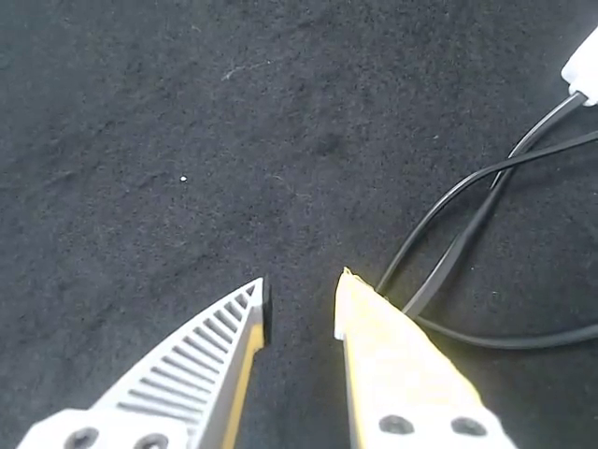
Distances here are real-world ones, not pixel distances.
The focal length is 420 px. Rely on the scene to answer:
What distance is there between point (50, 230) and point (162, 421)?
0.12m

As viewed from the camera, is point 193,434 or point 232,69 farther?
point 232,69

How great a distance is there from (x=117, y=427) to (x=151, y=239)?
100 millimetres

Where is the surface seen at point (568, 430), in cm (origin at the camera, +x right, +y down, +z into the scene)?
(9.3, 7.0, 14.0)

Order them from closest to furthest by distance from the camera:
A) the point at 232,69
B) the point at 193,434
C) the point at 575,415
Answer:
the point at 193,434
the point at 575,415
the point at 232,69

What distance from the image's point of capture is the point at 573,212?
0.526ft

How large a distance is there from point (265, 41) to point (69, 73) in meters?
0.09

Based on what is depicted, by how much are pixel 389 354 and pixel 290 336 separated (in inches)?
2.52

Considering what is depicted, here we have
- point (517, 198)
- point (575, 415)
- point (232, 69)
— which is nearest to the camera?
point (575, 415)

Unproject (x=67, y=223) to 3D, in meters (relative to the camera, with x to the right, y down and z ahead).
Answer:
(-0.088, 0.001, 0.170)

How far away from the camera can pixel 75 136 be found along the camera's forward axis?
0.18 m

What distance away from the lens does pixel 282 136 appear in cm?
17.6

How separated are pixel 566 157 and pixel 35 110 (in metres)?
0.22

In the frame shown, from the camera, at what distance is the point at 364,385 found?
0.278 feet

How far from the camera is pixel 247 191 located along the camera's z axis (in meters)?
0.17

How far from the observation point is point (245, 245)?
0.16m

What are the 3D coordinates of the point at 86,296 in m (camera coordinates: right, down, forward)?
(-0.077, 0.029, 0.161)

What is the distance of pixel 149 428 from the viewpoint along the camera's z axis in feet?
0.24

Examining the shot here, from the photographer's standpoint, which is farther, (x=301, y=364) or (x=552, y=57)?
(x=552, y=57)

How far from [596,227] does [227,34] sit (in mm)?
170

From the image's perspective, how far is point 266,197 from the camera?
0.553 ft

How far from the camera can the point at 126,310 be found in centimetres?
15.9

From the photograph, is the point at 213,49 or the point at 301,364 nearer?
the point at 301,364
